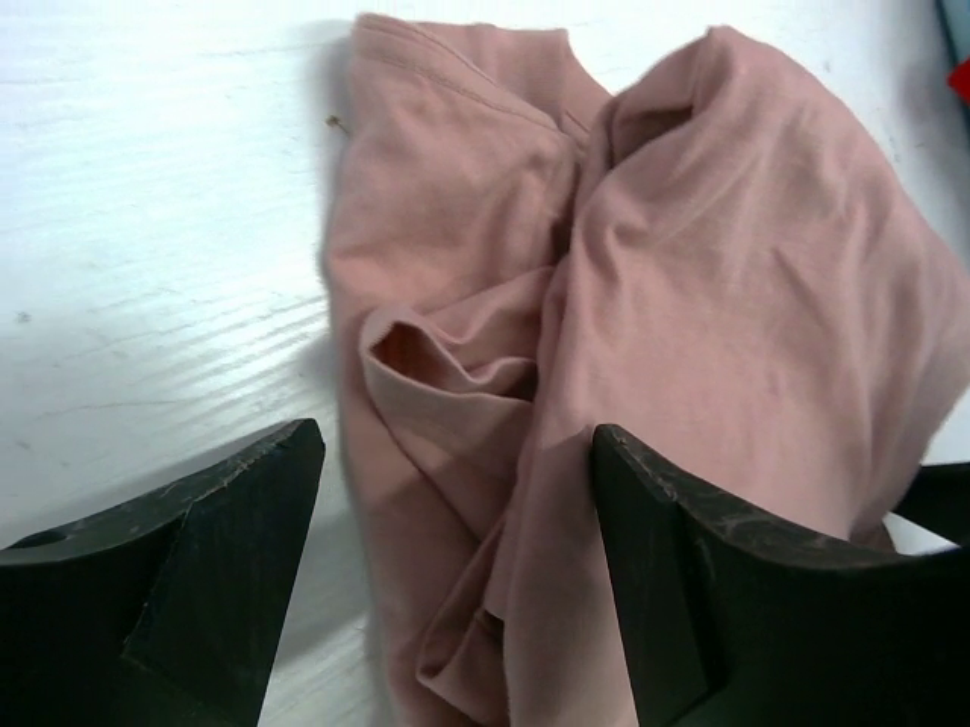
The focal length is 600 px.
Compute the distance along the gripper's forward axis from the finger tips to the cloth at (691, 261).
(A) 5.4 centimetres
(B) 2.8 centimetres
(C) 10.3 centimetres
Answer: A
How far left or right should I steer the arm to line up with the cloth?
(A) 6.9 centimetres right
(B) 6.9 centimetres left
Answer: A
